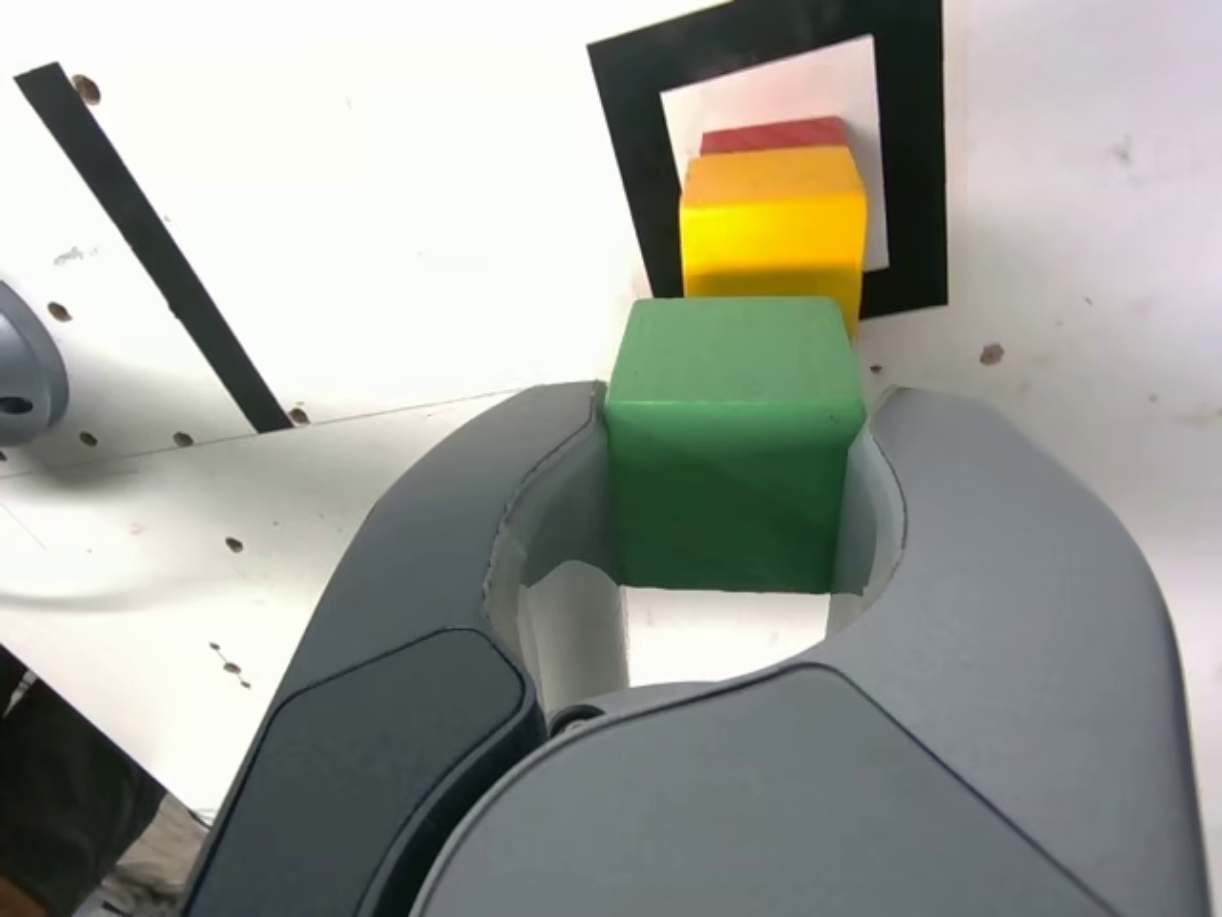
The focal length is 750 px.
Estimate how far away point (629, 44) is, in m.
0.217
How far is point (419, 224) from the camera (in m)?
0.260
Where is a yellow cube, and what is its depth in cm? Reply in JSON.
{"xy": [770, 218], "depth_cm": 15.9}
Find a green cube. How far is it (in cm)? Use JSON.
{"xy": [736, 411], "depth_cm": 10.5}
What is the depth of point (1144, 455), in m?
0.276
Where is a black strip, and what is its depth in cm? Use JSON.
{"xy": [44, 86], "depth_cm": 24.8}
